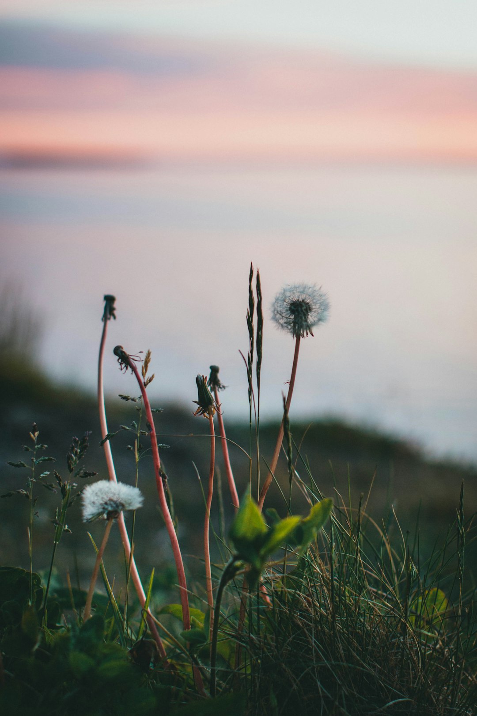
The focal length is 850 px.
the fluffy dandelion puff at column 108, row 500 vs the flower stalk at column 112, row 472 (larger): The flower stalk
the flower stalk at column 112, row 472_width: 0.5 cm
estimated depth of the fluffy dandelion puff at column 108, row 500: 57.3 cm
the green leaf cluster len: 6.0 cm
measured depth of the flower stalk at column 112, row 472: 61.9 cm
